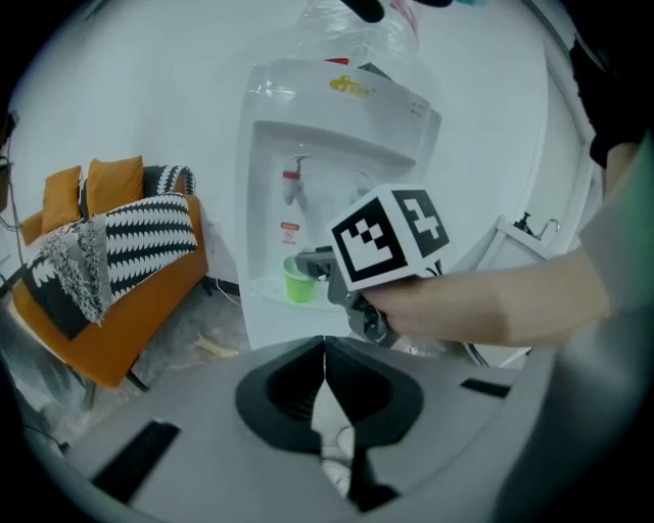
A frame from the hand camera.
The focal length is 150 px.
| the cup at 298,281 depth | 26.5 cm |
| depth to the spot at 419,301 | 11.4 cm |
| distance from camera to the spot at 332,235 | 13.6 cm |
| the spot at 340,128 distance to camera | 16.9 cm |
| the spot at 456,195 or the spot at 441,308 in front | The spot at 441,308 |
| depth reading for the spot at 205,281 | 68.9 cm |
| estimated depth of the spot at 250,212 | 23.7 cm |
